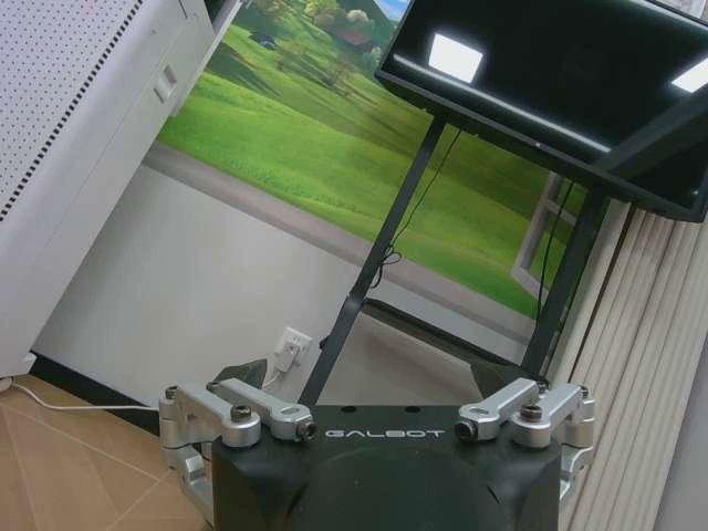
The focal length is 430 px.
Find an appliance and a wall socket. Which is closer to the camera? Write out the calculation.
Appliance: at (96, 72), depth ≈ 84.9 cm
Wall socket: at (293, 345), depth ≈ 124.8 cm
Compare the depths: 84.9 < 124.8
Closer to the camera: appliance
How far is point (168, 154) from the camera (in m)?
1.327
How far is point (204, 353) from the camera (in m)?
1.256
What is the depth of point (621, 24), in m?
1.196
